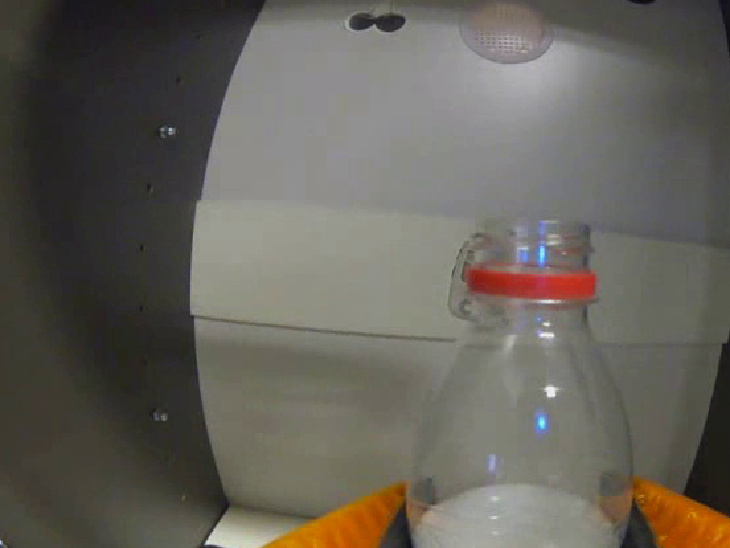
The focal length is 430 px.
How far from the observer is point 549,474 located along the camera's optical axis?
7.9 centimetres

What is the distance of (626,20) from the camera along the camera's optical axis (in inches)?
8.10

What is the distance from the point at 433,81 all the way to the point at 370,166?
6.9cm

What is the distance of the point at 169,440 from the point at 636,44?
41.0 cm

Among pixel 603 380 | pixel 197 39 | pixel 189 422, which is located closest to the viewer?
pixel 603 380

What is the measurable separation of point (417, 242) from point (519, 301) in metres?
0.14

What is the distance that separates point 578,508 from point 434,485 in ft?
0.12

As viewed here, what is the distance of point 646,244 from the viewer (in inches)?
8.35

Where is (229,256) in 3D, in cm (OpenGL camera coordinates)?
(-8.2, 1.2, -24.5)

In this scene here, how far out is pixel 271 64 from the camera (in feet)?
0.79

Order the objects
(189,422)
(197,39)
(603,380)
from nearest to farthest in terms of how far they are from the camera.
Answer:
(603,380)
(197,39)
(189,422)

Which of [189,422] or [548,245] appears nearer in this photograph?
[548,245]

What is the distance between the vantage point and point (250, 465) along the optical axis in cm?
26.5

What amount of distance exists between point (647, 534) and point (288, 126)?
27.2 cm

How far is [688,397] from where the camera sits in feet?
0.72

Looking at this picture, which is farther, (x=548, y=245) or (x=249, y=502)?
(x=249, y=502)

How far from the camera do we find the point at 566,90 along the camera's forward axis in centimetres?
21.7

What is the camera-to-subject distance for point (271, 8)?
0.782 ft

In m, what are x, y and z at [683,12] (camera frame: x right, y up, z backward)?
(0.216, 0.239, -0.196)

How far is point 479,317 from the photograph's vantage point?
0.319 feet

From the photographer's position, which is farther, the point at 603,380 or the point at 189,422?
the point at 189,422

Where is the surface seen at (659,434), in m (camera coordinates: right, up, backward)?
(0.198, -0.134, -0.225)

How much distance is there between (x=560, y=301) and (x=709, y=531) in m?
0.09
